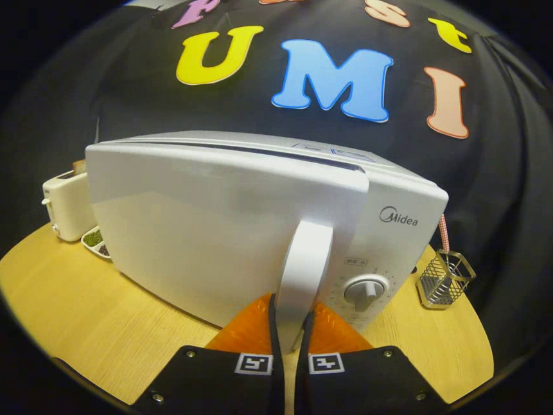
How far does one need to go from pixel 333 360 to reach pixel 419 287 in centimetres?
39.0

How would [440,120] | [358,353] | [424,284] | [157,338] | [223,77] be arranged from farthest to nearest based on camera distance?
[223,77] > [440,120] > [424,284] > [157,338] > [358,353]

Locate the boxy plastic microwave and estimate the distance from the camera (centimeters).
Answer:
(259, 234), 13.3 centimeters

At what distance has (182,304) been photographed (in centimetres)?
21.9

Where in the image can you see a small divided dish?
(97, 241)

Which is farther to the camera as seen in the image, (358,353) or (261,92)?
(261,92)

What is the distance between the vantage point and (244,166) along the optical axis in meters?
0.12

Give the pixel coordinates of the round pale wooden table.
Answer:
[85, 305]

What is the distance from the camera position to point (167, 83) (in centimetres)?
56.7

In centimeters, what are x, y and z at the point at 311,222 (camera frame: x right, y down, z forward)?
(2.0, 1.0, 12.0)

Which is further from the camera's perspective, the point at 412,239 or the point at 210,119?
the point at 210,119

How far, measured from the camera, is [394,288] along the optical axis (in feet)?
0.48

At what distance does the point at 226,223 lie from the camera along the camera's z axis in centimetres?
13.8

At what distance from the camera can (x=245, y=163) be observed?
0.12 metres

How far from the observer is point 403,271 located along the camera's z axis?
0.14m

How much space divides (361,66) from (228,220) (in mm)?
640

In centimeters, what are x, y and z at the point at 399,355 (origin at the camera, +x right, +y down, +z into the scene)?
(5.1, 7.1, 5.5)

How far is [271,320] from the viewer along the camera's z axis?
0.334 ft

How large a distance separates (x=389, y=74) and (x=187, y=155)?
2.112 ft

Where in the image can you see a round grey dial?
(364, 292)

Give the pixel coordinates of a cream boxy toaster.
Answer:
(66, 206)

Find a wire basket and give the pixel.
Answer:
(444, 278)

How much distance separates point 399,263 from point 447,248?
0.910ft
